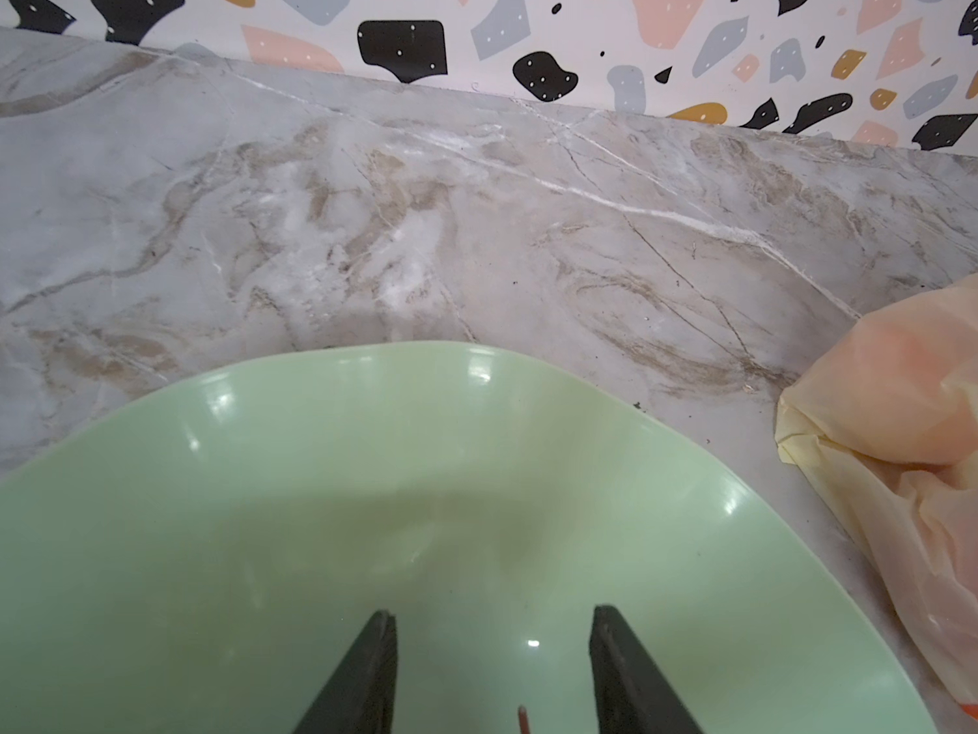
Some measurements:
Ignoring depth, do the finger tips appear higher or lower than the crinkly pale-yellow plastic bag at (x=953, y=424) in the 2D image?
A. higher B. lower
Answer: B. lower
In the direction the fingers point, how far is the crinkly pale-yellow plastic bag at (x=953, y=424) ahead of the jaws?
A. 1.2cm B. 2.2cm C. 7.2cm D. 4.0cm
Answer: C. 7.2cm
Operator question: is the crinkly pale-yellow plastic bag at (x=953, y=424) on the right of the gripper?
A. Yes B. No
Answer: A. Yes
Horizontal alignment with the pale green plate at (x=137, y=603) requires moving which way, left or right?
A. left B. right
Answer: A. left
